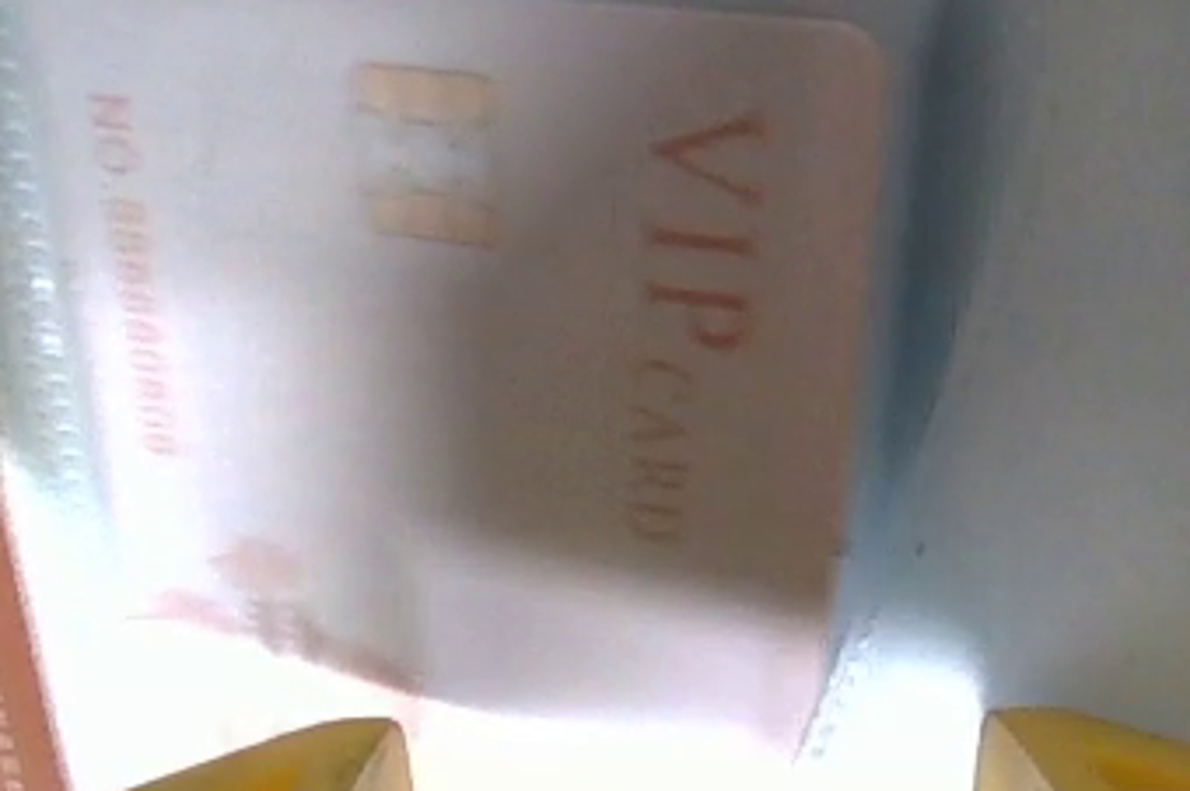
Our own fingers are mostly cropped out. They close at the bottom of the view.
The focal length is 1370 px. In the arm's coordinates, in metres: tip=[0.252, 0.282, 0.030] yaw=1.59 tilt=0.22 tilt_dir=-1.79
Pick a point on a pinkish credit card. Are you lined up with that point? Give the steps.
Pinkish credit card: pixel (481, 309)
Where the gripper would land: (714, 722)
Gap right in the picture ≈ -0.015 m
Gap up in the picture ≈ 0.032 m
Picture right, in the arm's axes = (cos(yaw), sin(yaw)) = (cos(1.59), sin(1.59)) = (-0.019, 1.000)
Picture up, in the arm's axes = (-sin(yaw), cos(yaw)) = (-1.000, -0.019)
Move = gap right × picture right + gap up × picture up = -0.015 × (-0.019, 1.000) + 0.032 × (-1.000, -0.019) = (-0.032, -0.016) m
Goal = tip + move = (0.252, 0.282) + (-0.032, -0.016) = (0.220, 0.266) m
Distance to move = √((-0.032)² + (-0.016)²) = 0.036 m
Lined up (within 0.02 m)? 0.036 ≥ 0.02, so no
